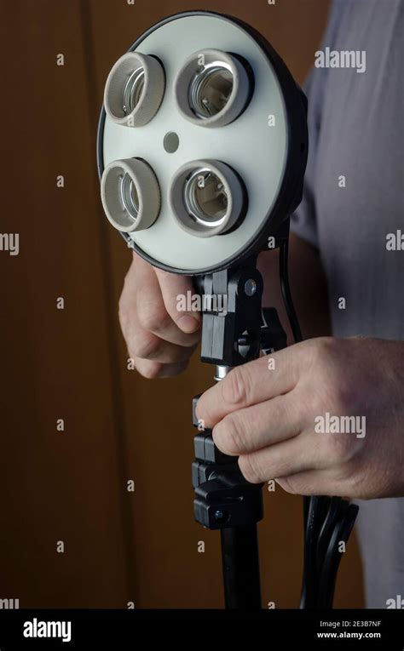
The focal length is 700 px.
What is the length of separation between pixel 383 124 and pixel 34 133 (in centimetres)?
46

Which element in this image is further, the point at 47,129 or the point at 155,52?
the point at 47,129

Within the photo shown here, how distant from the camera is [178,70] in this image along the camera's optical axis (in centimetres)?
38

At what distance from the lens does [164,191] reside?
40 centimetres

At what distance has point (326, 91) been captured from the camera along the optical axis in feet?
2.16

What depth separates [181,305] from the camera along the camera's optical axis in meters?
0.44

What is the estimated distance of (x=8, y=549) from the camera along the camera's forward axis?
0.89 meters

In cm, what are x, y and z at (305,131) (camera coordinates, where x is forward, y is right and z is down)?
(37, 5, -10)

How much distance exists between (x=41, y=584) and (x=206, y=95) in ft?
2.45

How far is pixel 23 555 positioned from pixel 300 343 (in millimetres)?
655

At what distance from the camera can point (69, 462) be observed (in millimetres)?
946

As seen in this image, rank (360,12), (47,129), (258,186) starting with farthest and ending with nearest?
(47,129) → (360,12) → (258,186)

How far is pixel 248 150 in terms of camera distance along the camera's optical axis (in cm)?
37

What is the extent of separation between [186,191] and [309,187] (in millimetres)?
309

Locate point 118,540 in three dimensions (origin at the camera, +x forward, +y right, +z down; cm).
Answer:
(101, -12, 31)

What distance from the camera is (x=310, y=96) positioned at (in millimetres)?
681

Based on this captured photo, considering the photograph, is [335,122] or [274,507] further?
[274,507]

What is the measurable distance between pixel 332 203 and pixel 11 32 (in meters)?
0.46

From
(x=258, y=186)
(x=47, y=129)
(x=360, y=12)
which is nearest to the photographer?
(x=258, y=186)

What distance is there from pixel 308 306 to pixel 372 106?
184 millimetres

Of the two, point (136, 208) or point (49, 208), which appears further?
point (49, 208)

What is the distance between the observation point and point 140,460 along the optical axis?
0.99 metres

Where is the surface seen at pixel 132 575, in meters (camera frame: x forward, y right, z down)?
(1.02, -0.10, 0.37)
